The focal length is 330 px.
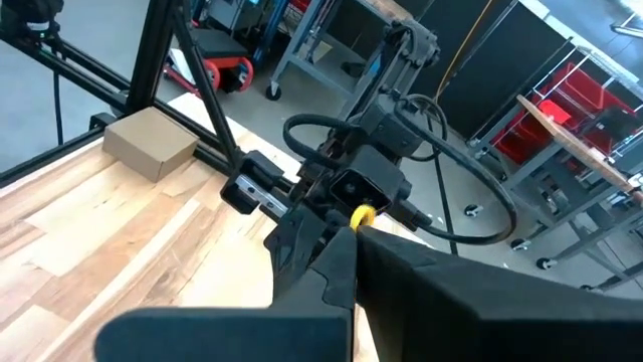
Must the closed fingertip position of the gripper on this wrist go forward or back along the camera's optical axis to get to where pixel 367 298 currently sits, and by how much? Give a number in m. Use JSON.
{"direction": "back", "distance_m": 0.030}

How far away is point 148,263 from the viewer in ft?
1.448

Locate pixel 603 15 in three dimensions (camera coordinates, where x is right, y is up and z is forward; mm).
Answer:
(3090, 1845, 3556)

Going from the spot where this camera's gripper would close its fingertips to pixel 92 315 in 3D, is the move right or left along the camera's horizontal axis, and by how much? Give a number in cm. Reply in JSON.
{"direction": "left", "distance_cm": 27.4}

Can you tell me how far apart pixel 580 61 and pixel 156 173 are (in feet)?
15.418

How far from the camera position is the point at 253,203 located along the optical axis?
0.288 metres

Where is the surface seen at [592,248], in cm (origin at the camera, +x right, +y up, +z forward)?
(247.3, -60.3, 295.3)

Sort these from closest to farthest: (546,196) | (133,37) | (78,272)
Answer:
(78,272) → (133,37) → (546,196)

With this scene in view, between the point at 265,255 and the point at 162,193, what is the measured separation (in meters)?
0.200

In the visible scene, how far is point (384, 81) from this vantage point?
0.424 m

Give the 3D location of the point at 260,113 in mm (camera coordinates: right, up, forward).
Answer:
(-434, 488, 2270)

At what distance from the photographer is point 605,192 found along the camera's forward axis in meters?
2.695

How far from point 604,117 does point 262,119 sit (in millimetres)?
3733

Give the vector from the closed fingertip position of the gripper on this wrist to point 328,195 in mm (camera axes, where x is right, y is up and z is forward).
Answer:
(-6, 8, 158)

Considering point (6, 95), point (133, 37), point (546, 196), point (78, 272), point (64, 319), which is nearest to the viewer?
point (64, 319)

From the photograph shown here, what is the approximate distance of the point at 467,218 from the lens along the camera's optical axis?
2905mm

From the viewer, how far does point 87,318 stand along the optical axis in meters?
0.364

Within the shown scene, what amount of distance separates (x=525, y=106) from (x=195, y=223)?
3.681 meters

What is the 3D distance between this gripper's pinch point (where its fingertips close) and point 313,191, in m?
0.153

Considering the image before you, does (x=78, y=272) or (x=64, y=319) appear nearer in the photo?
(x=64, y=319)

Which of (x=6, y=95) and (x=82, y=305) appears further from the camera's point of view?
(x=6, y=95)

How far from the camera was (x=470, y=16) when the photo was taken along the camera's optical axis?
3.672 m

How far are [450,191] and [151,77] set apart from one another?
299.8cm

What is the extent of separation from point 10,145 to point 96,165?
3.689 ft

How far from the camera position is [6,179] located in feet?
1.383

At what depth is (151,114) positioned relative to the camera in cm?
57.4

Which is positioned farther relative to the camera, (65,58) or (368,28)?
(368,28)
